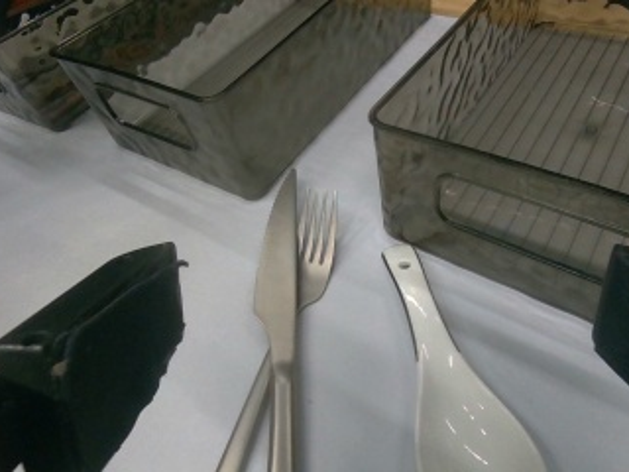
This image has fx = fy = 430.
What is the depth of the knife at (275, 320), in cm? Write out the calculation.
Actual size ≈ 1.6 cm
Endpoints: (262, 320), (295, 320)
Size in the image = 295 - 262 = 33 px
Distance from the camera = focal length · actual size / size in the image = 430 · 1.6 / 33 = 20.8 cm
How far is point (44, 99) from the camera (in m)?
0.335
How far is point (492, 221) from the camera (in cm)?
23.1
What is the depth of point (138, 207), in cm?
28.3
